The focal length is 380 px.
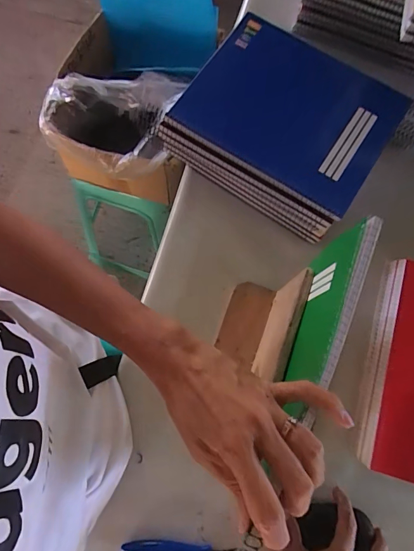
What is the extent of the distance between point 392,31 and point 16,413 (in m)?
0.623

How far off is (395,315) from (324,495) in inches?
8.73

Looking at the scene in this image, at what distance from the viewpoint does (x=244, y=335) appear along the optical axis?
1.550 ft

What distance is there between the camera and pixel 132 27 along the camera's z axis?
0.708m

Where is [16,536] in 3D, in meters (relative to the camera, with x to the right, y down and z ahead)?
(-0.110, 0.152, 0.206)

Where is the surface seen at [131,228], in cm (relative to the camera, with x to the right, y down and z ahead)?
(-26.6, -16.1, 131.2)

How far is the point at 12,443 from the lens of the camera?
21.2 cm

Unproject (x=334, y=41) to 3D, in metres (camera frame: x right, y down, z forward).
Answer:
(0.180, -0.333, 0.566)

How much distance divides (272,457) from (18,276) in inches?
9.92

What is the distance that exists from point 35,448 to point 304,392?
0.594 feet

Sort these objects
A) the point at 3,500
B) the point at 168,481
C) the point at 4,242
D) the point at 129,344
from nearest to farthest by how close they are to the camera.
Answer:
the point at 3,500 → the point at 129,344 → the point at 4,242 → the point at 168,481

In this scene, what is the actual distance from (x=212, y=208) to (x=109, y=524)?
39.9 centimetres

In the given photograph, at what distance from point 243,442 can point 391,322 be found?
11.71 inches

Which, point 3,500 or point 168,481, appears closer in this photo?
point 3,500

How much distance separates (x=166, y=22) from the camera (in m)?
0.697

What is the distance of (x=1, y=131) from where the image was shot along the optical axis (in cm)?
135.3

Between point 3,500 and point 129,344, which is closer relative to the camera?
point 3,500

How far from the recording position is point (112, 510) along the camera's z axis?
40.3 cm

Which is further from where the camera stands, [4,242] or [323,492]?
[323,492]

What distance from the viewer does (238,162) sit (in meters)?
0.461

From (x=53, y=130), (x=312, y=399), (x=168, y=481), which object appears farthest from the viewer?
(x=53, y=130)

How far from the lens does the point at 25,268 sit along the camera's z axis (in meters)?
0.320

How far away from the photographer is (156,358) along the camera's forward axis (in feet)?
0.926
